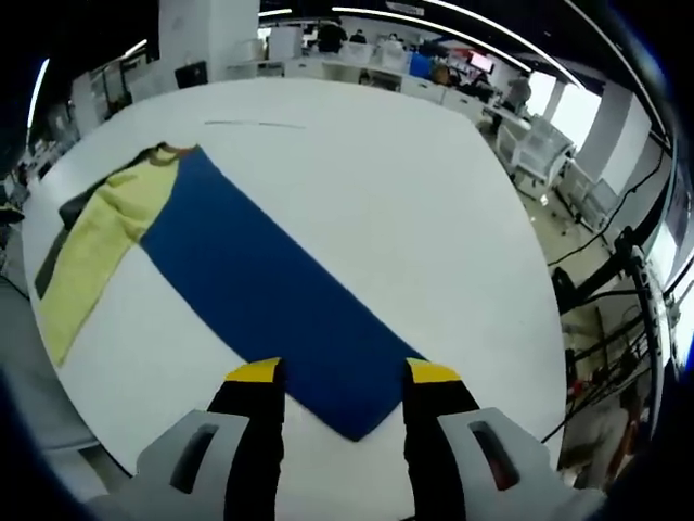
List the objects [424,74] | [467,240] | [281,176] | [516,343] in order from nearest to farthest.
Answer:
[516,343] < [467,240] < [281,176] < [424,74]

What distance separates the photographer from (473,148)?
46.7 centimetres

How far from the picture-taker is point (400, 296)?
7.70 inches

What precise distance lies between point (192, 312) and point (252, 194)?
155 millimetres

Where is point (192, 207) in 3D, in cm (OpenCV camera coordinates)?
(-18.3, -6.4, 23.1)

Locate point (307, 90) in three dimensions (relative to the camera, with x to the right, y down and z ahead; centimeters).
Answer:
(-12.0, -57.1, 61.1)

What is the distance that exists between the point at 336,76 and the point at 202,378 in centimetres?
293.0

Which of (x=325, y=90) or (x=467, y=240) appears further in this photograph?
(x=325, y=90)

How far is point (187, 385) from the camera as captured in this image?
4.97 inches

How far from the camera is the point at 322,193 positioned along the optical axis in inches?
10.54

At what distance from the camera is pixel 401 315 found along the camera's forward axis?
0.606 ft

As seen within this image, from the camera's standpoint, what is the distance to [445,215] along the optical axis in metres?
0.273

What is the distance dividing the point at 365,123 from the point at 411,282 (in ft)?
1.315

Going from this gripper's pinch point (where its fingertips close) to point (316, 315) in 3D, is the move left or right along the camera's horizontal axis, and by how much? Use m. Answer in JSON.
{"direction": "left", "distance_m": 0.033}

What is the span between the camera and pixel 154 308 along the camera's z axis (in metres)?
0.156

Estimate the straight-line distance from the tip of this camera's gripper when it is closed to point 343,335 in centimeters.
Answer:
4.1

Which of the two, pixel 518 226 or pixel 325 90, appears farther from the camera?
pixel 325 90

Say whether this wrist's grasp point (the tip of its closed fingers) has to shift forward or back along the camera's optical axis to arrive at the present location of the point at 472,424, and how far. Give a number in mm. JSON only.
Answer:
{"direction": "back", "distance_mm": 78}

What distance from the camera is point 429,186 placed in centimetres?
31.0

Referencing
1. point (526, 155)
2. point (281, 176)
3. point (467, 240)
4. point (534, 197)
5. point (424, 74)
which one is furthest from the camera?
point (534, 197)

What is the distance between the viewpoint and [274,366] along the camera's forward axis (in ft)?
0.311

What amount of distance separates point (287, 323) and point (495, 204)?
1.175ft

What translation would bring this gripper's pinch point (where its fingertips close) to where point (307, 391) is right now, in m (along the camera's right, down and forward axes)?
(-0.036, 0.035, 0.012)

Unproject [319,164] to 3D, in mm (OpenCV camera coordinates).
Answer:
(-34, -139, 310)

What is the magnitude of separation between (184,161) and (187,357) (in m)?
0.317

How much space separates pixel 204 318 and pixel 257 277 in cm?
5.9

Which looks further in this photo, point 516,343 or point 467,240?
point 467,240
